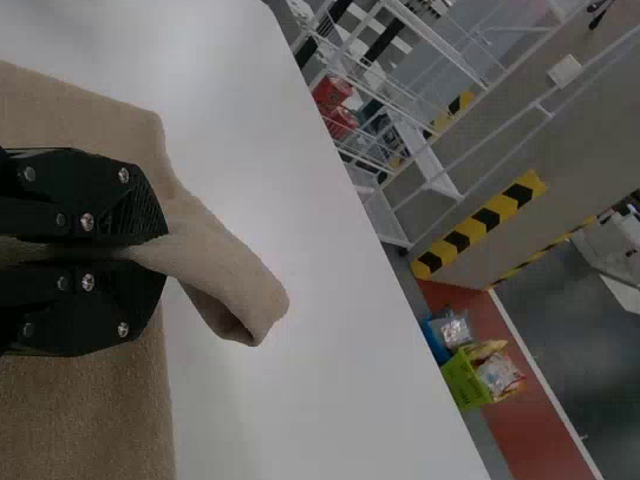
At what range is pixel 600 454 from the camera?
108.40 inches

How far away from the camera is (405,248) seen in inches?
101.78

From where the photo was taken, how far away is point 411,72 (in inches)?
108.12

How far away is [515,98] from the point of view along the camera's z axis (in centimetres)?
227.3

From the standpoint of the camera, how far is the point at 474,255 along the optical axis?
8.276 ft

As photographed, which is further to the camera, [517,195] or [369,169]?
[369,169]

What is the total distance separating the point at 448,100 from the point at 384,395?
2.348m

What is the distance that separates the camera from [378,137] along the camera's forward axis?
7.662ft

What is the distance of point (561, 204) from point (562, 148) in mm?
409

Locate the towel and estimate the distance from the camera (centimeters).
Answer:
[71,453], 25.6 centimeters

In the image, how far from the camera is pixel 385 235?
243.0 centimetres

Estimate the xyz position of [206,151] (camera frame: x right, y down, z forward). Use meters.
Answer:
(-0.137, -0.107, 0.563)

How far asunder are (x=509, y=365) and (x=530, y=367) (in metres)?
1.052

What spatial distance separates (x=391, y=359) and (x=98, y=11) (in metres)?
0.574

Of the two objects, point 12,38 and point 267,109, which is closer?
point 12,38

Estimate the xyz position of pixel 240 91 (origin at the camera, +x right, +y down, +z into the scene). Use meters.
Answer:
(-0.122, -0.228, 0.717)

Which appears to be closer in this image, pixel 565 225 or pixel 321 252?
pixel 321 252

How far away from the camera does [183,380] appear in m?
0.354
